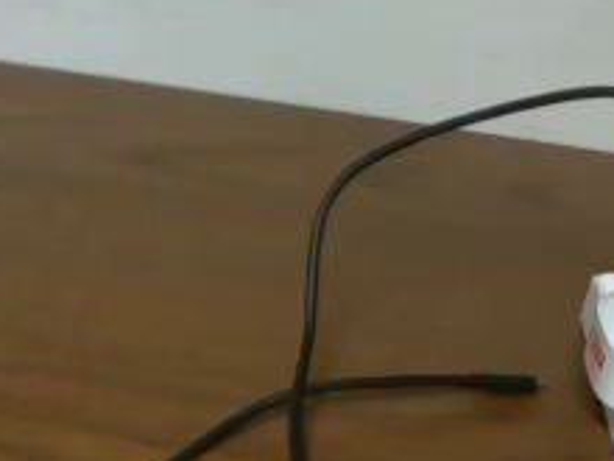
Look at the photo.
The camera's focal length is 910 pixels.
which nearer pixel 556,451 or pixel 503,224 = pixel 556,451
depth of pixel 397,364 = 39.1 cm
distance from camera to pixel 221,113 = 60.0 cm
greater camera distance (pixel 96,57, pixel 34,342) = pixel 96,57
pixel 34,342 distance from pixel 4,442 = 6.0 cm
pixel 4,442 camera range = 33.9 cm
